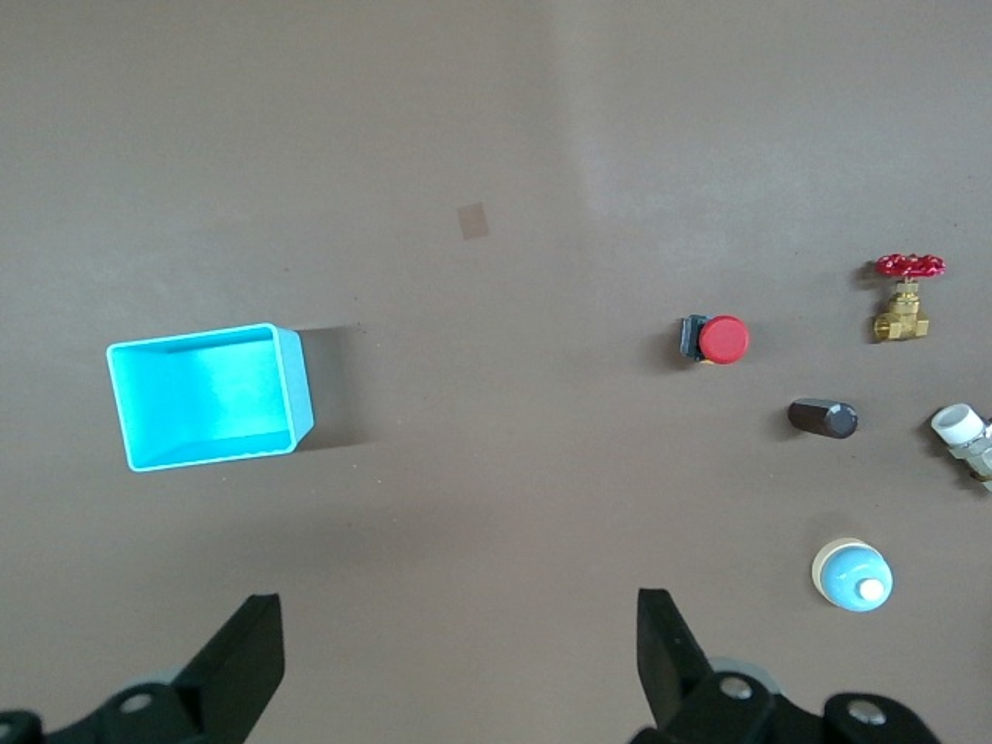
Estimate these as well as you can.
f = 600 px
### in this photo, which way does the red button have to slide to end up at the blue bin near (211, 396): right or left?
left

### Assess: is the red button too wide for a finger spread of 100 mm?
no

